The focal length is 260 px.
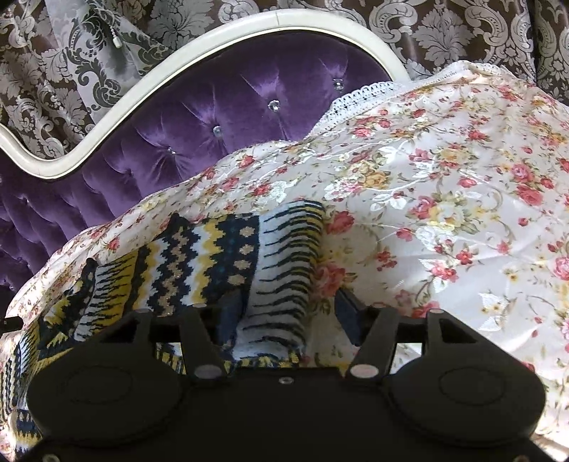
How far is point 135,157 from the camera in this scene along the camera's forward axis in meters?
0.379

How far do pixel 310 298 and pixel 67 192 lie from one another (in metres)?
0.565

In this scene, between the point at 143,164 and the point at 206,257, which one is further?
the point at 143,164

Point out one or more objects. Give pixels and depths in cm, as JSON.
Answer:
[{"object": "bedspread", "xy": [444, 198], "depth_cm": 17.4}]

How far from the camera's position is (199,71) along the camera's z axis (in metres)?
0.322

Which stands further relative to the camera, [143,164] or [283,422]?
[143,164]

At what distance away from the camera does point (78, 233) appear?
461 millimetres

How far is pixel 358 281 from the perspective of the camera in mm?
157

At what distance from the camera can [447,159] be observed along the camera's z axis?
20.2 cm

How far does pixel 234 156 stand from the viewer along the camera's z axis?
35.9 centimetres

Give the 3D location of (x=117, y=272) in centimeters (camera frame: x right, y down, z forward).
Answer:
(-18.2, 4.2, 24.1)

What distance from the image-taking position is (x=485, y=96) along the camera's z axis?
0.829 ft

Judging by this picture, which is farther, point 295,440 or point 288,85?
point 288,85

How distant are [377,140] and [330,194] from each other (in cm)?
10.2

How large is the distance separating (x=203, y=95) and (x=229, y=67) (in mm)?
56

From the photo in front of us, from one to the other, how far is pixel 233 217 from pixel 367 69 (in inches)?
11.71

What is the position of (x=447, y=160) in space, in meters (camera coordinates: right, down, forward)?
(0.144, -0.066, 0.201)

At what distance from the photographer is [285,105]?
0.347 m
